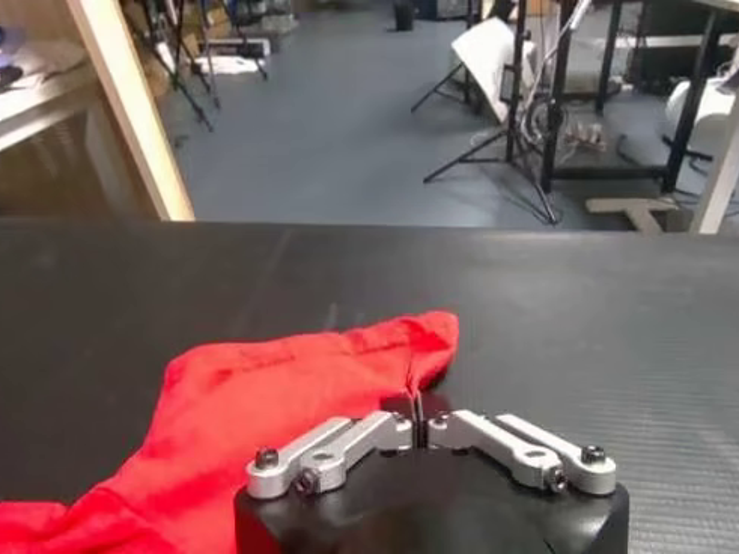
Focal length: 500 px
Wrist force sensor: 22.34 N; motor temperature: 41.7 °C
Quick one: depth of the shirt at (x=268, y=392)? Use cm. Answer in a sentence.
The camera is separated from the shirt at (x=268, y=392) by 24.3 cm.
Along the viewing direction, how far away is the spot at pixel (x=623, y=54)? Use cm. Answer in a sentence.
Measured from the camera, the spot at pixel (x=623, y=54) is 315.4 cm away.
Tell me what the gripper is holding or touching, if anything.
A red cloth
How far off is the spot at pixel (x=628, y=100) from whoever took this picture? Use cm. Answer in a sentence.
The distance from the camera to the spot at pixel (x=628, y=100) is 284.4 cm.
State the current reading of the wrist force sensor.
The wrist force sensor reads 22.34 N.
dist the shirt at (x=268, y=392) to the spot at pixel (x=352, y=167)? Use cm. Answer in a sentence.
The estimated distance from the spot at pixel (x=352, y=167) to the shirt at (x=268, y=392) is 222.7 cm.
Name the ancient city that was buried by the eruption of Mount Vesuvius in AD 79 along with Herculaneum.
Pompeii
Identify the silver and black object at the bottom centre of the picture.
A robot gripper
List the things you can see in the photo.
Gripper, red cloth, black tabletop, tripod stands, cables, grey floor
